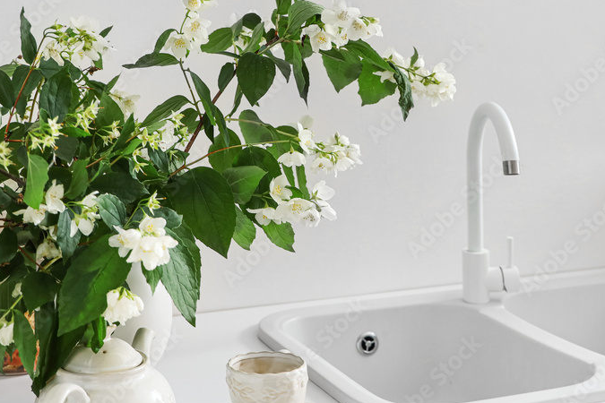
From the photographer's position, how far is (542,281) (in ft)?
5.21

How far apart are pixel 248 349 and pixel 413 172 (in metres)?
0.49

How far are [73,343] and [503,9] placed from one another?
1085mm

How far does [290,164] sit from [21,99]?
0.94ft

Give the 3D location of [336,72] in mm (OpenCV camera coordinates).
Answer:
(38, -141, 925)

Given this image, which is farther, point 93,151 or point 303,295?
point 303,295

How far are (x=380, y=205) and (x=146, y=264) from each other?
35.7 inches

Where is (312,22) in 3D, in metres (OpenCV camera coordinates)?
(0.01, -0.18, 0.87)

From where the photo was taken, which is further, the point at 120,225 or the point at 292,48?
the point at 292,48

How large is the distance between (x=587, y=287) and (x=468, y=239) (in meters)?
0.29

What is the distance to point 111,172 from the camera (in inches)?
31.9

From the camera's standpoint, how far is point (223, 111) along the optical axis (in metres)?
1.45

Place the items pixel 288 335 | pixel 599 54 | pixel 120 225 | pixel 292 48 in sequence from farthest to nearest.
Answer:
1. pixel 599 54
2. pixel 288 335
3. pixel 292 48
4. pixel 120 225

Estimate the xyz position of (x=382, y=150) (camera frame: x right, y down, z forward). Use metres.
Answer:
(0.15, -0.09, 1.54)

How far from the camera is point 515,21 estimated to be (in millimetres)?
1588

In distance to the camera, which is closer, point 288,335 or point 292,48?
point 292,48

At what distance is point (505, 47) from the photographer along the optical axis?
62.5 inches

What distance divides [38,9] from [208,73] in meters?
0.28

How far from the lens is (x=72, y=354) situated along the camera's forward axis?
861mm

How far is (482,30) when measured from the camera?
5.16ft

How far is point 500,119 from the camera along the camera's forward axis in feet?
4.33

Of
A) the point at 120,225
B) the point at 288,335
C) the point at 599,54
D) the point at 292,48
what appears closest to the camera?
the point at 120,225

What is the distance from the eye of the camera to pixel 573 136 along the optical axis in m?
1.65
